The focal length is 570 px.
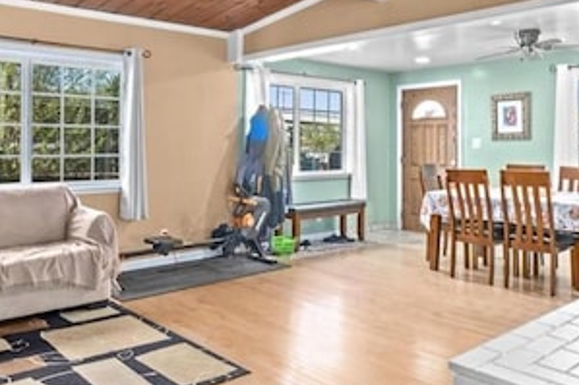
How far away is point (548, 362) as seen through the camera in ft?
5.93

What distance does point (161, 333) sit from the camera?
3.54 m

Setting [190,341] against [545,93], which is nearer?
[190,341]

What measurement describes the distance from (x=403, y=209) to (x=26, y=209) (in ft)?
17.1

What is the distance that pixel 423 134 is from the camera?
25.0 ft

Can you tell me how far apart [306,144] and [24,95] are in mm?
3449

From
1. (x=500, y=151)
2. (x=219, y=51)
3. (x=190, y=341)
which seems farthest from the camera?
(x=500, y=151)

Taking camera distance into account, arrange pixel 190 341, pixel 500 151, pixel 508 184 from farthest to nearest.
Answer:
pixel 500 151
pixel 508 184
pixel 190 341

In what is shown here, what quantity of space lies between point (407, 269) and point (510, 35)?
234cm

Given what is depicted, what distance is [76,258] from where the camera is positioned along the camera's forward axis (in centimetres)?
389

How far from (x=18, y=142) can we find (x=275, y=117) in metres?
2.44

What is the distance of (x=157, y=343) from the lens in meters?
3.38

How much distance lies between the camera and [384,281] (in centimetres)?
488

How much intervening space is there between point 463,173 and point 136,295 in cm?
286

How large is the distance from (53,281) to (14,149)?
4.81ft

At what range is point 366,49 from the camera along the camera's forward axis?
5876 mm

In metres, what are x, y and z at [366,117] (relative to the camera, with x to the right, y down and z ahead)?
(1.03, -1.03, 7.53)

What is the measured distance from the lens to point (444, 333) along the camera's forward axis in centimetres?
357

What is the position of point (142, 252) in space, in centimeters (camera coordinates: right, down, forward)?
(-138, 54, 531)

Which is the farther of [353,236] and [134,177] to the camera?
[353,236]

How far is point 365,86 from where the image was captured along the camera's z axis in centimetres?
748

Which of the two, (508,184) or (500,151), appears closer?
(508,184)

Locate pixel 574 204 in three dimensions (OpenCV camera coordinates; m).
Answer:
(2.24, 0.08, 4.53)
